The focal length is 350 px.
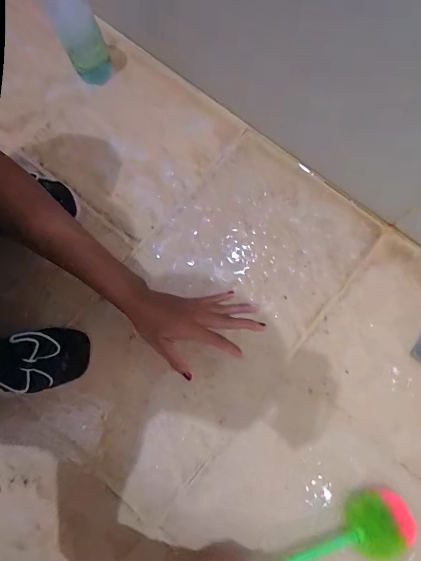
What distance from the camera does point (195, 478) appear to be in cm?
50.0

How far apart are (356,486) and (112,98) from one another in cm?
75.3

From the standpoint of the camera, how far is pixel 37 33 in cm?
67.6

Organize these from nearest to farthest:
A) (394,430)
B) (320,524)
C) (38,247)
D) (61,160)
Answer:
1. (38,247)
2. (320,524)
3. (394,430)
4. (61,160)

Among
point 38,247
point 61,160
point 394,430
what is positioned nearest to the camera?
point 38,247

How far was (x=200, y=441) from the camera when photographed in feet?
1.684

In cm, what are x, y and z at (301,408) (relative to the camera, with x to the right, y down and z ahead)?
(13.6, 19.3, 51.2)

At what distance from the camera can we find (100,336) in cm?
54.9

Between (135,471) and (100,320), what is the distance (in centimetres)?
23.5

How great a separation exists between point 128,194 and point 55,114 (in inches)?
9.23

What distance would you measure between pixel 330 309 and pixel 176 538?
1.335 feet

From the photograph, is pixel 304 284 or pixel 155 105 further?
pixel 155 105

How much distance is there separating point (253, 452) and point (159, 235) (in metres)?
0.372

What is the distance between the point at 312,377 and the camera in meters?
0.525

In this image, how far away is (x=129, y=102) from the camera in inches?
25.29

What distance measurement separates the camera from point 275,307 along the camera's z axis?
551mm

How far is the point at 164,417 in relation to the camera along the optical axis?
52.5 centimetres

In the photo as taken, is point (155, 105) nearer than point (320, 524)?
No

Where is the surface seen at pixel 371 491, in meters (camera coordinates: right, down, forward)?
(0.216, 0.284, 0.455)

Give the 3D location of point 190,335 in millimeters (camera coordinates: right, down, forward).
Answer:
(-24, 67, 415)

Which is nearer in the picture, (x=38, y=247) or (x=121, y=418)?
(x=38, y=247)

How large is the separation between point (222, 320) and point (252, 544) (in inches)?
12.66

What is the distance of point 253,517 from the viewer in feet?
1.570
